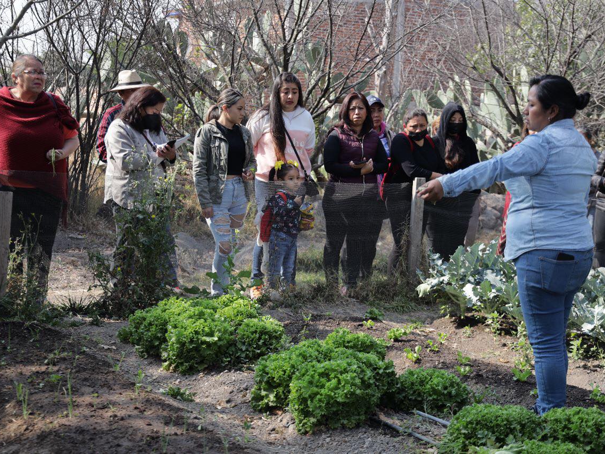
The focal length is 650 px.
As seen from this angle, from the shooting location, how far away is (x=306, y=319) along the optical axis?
611cm

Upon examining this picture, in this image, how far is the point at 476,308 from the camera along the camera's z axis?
618 centimetres

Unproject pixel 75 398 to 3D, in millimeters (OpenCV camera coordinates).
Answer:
(-1295, 979, 3722)

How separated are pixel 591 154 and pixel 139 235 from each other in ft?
13.2

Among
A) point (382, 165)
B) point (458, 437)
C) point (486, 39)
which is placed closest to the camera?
point (458, 437)

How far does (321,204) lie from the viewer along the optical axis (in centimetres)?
707

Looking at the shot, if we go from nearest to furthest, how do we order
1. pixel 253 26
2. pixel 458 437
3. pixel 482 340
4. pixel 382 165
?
1. pixel 458 437
2. pixel 482 340
3. pixel 382 165
4. pixel 253 26

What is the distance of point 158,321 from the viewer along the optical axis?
16.8 feet

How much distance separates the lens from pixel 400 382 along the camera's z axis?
4275 mm

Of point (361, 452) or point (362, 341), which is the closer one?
point (361, 452)

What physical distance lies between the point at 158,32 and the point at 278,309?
15.1 feet

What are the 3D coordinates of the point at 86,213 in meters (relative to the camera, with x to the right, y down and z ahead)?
(-3.28, -0.21, 9.89)

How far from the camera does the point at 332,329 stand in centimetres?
584

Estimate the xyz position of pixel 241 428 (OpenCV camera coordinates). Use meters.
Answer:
(-0.37, 1.23, 3.95)

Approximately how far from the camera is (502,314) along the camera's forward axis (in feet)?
20.5

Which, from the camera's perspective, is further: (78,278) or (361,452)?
(78,278)

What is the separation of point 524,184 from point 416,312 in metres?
3.49

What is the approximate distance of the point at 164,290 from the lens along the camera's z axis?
20.4 ft

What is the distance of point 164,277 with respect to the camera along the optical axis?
6.24 m

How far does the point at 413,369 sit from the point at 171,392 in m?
1.69

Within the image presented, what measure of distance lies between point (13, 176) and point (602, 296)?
5.29 meters

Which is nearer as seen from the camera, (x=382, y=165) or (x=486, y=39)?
(x=382, y=165)

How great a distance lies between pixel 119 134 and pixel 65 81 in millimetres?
4375
